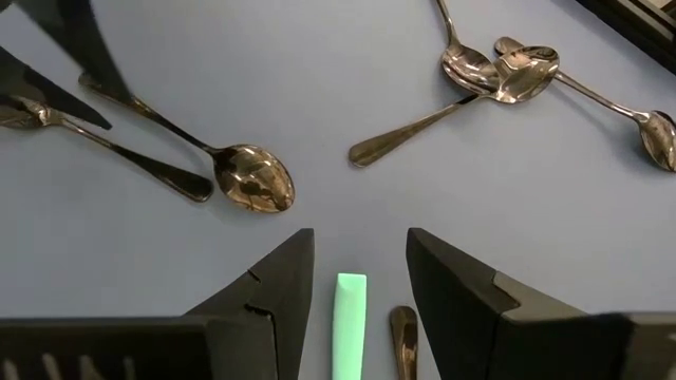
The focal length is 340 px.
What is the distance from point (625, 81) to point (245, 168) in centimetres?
30.7

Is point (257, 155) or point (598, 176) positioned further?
point (598, 176)

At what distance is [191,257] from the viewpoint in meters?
0.22

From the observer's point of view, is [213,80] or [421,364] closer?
[421,364]

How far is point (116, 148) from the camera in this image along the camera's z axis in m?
0.23

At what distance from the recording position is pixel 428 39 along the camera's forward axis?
0.27 m

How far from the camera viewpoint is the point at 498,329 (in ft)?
0.20

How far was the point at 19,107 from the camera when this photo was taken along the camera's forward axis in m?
0.22

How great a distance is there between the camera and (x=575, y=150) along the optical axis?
25.8 cm

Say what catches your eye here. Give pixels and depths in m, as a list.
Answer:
- teal spoon handle (351, 316): 0.211 m

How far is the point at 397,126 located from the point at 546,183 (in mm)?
117

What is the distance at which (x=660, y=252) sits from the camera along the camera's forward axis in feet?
0.80

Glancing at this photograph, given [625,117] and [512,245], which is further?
[625,117]

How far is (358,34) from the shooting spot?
0.27m

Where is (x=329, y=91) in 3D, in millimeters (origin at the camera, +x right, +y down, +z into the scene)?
(-6, -74, 255)

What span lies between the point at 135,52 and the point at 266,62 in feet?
0.32

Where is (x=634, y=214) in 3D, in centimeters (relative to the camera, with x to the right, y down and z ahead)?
(21.8, 1.8, 24.9)

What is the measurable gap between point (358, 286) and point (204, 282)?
98mm
